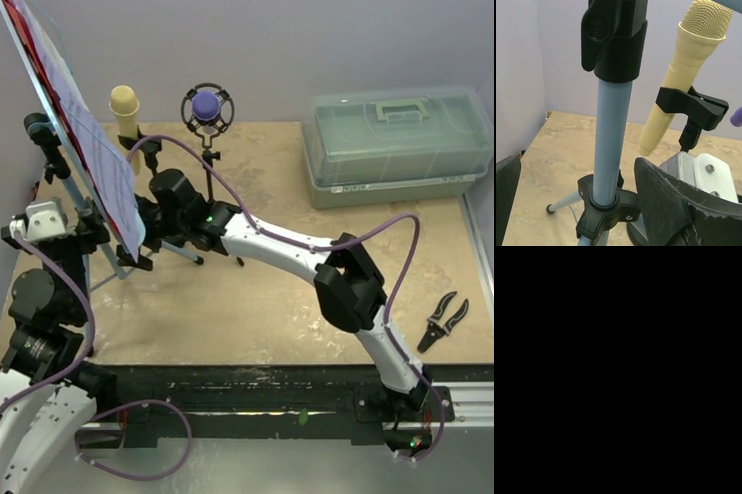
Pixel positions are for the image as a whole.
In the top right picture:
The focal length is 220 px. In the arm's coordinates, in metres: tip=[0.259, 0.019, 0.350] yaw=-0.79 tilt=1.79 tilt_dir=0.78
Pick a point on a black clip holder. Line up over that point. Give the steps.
Black clip holder: pixel (692, 105)
Going straight down, the gripper lands at: (578, 212)
Error right in the image ≈ 0.135 m
Error up in the image ≈ 0.125 m
Image right, in the arm's axes = (cos(yaw), sin(yaw)) = (cos(-0.79), sin(-0.79)) = (0.704, -0.710)
Image up, in the arm's axes = (-sin(yaw), cos(yaw)) = (0.710, 0.704)
Move = error right * image right + error up * image up = 0.135 * (0.704, -0.710) + 0.125 * (0.710, 0.704) = (0.184, -0.008) m
Goal = tip + move = (0.259, 0.019) + (0.184, -0.008) = (0.443, 0.011) m
Distance to move = sqrt(0.184^2 + (-0.008)^2) = 0.184 m
Lined up to begin with (within 0.02 m)? 0.184 >= 0.02, so no
